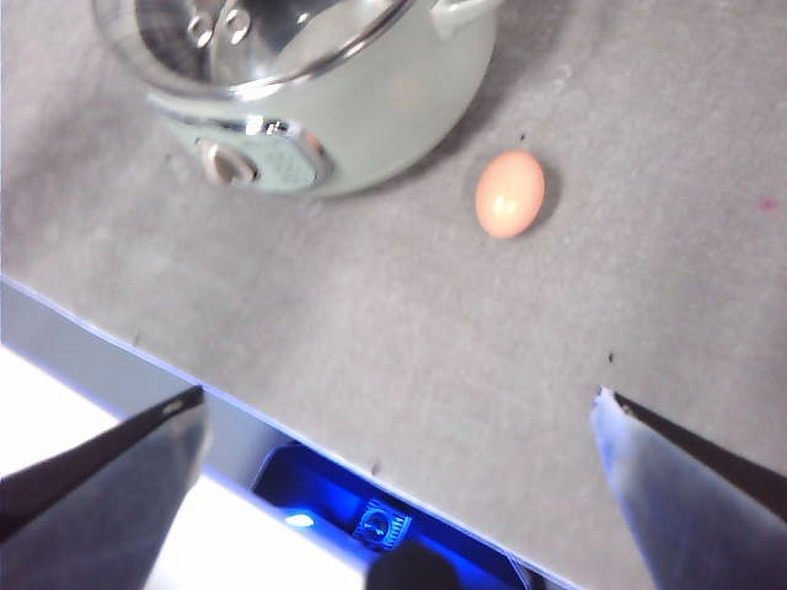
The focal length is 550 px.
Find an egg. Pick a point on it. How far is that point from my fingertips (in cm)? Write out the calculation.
Where the fingertips would meet: at (402, 400), depth ≈ 13.4 cm
Egg: at (510, 192), depth ≈ 34.6 cm
Ahead = object depth - fingertip depth = 34.6 - 13.4 = 21.2 cm
Right of the fingertips ≈ 6.7 cm
Down from the fingertips ≈ -8.9 cm
Distance = √(ahead² + right² + down²) = √(21.2² + 6.7² + (-8.9)²) = 23.9 cm
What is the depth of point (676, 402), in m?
0.32
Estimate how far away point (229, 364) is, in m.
0.41
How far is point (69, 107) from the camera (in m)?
0.53
